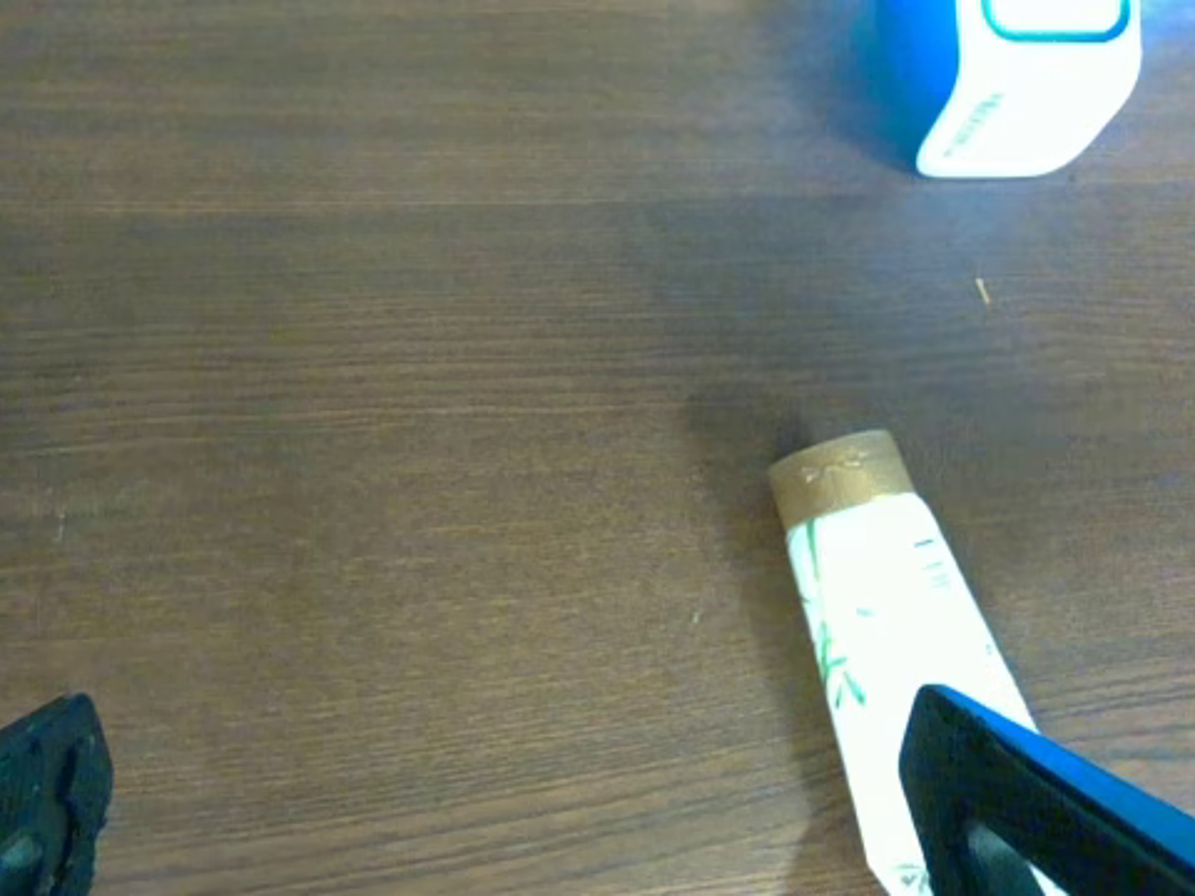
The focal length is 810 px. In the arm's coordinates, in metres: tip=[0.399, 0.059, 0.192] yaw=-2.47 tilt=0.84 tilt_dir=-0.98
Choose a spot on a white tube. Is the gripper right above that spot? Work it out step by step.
White tube: at (897, 630)
Spot straight below the gripper: (455, 763)
Gap right in the image ≈ 0.147 m
Gap up in the image ≈ 0.043 m
Image right, in the arm's axes = (cos(yaw), sin(yaw)) = (cos(-2.47), sin(-2.47)) = (-0.783, -0.622)
Image up, in the arm's axes = (-sin(yaw), cos(yaw)) = (0.622, -0.783)
Move = gap right · image right + gap up · image up = 0.147 · (-0.783, -0.622) + 0.043 · (0.622, -0.783) = (-0.088, -0.125) m
Target = tip + move = (0.399, 0.059) + (-0.088, -0.125) = (0.311, -0.066) m
Distance to move = √((-0.088)² + (-0.125)²) = 0.153 m
Lined up (within 0.02 m)? 0.153 ≥ 0.02, so no
